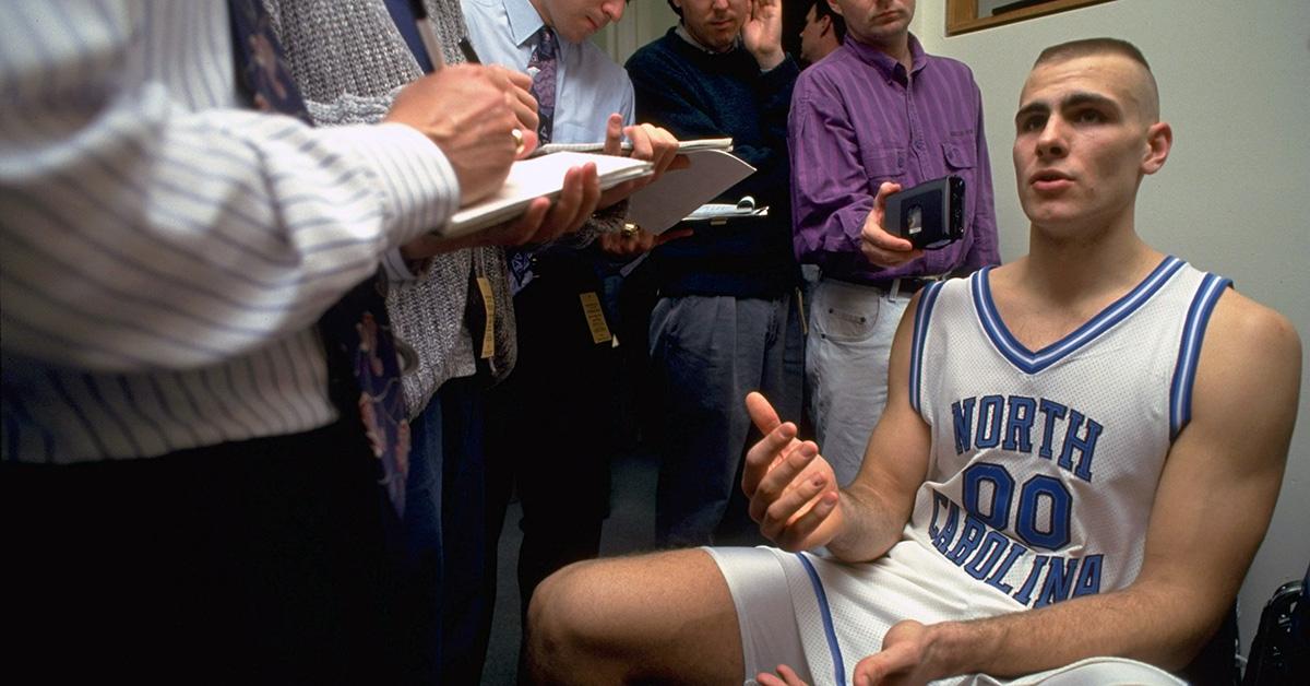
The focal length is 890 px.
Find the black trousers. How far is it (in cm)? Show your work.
Location: (555, 422)
Edges: (525, 610), (564, 250)
Span in the image = sqrt((564 - 525)**2 + (610 - 250)**2) = 362 px
Physical span ~ 66.5 cm
Distance = focal length * physical span / span in the image = 890 * 66.5 / 362 = 163.5 cm
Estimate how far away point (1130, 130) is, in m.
1.307
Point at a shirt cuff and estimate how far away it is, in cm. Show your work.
Location: (402, 175)
Edges: (356, 125), (444, 222)
Span in the image = sqrt((444 - 356)**2 + (222 - 125)**2) = 131 px
Physical span ~ 10.8 cm
Distance = focal length * physical span / span in the image = 890 * 10.8 / 131 = 73.4 cm
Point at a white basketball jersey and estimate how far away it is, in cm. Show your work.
Location: (1052, 433)
Edges: (961, 582), (1170, 257)
Span in the image = sqrt((1170 - 961)**2 + (582 - 257)**2) = 386 px
Physical span ~ 53.6 cm
Distance = focal length * physical span / span in the image = 890 * 53.6 / 386 = 123.6 cm
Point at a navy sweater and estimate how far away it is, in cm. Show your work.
Location: (754, 139)
Edges: (674, 30), (749, 296)
Span in the image = sqrt((749 - 674)**2 + (296 - 30)**2) = 276 px
Physical span ~ 58.7 cm
Distance = focal length * physical span / span in the image = 890 * 58.7 / 276 = 189.3 cm
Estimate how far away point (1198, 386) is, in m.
1.157
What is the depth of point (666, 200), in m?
1.303
